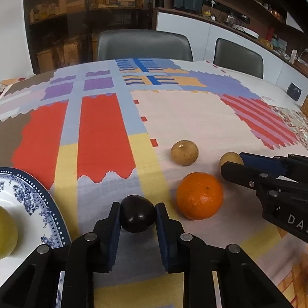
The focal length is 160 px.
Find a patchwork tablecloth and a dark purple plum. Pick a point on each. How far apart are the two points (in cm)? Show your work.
Patchwork tablecloth: pixel (192, 117), depth ≈ 22.5 cm
Dark purple plum: pixel (138, 217), depth ≈ 10.6 cm
Offset across the image ≈ 13.6 cm
Depth offset = 22.5 - 10.6 = 11.9 cm
Distance = √(offset across the image² + depth offset²) = √(13.6² + 11.9²) = 18.1 cm
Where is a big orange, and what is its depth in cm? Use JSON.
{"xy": [200, 195], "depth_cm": 10.9}
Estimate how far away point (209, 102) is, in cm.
26.7
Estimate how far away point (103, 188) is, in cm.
14.5
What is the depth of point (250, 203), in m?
0.14
